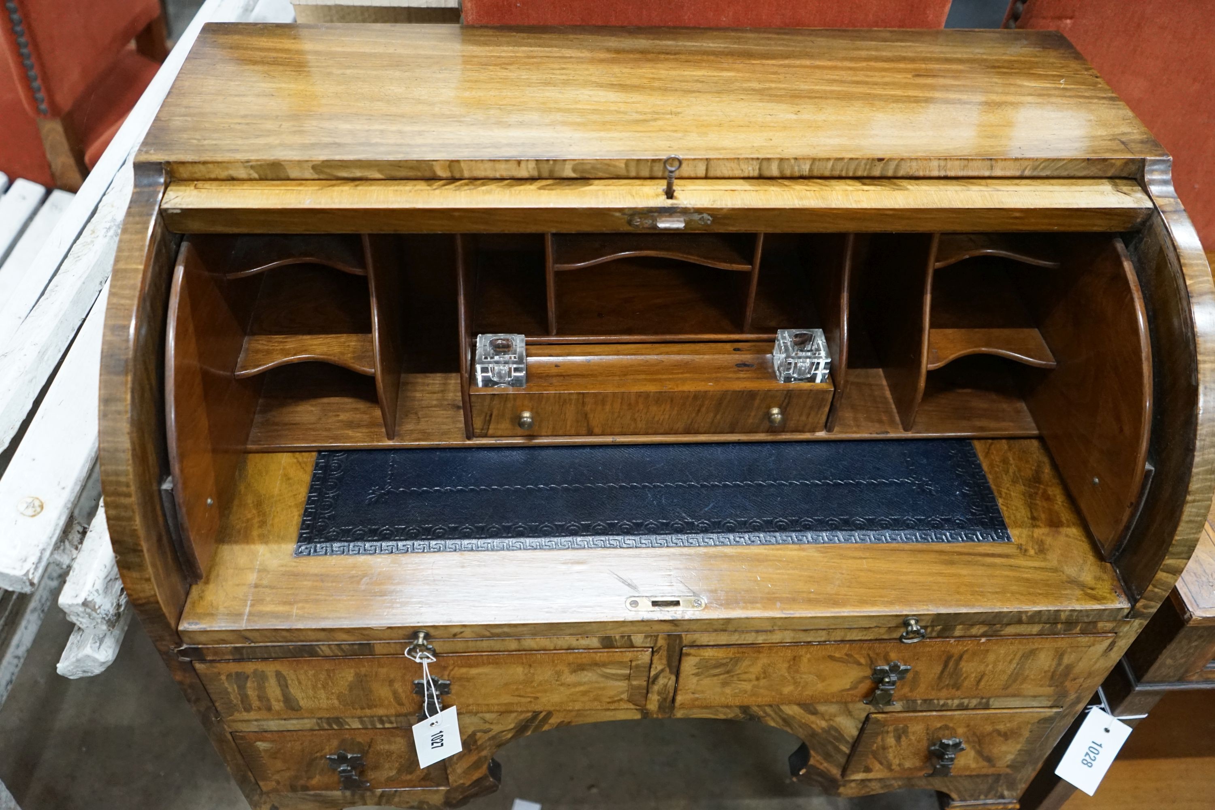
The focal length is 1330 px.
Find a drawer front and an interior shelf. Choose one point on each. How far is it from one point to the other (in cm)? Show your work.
Drawer front: pixel (399, 678), depth ~ 113.1 cm
Interior shelf: pixel (654, 248), depth ~ 111.4 cm
Offset across the image ~ 42.2 cm
Depth offset = 113.1 - 111.4 = 1.7 cm
Straight-line distance = sqrt(offset across the image**2 + depth offset**2) = sqrt(42.2**2 + 1.7**2) = 42.2 cm
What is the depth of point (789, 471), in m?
1.19
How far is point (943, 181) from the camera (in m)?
1.04
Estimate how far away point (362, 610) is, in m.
1.08
